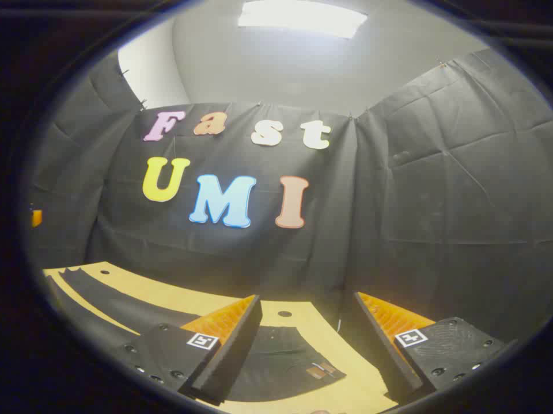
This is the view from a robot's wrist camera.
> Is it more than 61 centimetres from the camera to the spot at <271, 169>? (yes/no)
yes
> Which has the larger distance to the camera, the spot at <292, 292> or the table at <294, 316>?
spot at <292, 292>
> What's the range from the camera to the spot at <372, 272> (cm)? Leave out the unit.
66.5
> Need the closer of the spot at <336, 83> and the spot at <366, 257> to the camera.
spot at <366, 257>
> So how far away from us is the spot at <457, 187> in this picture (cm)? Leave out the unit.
35.6
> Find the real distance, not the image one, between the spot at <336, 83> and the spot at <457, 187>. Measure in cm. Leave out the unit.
194.2
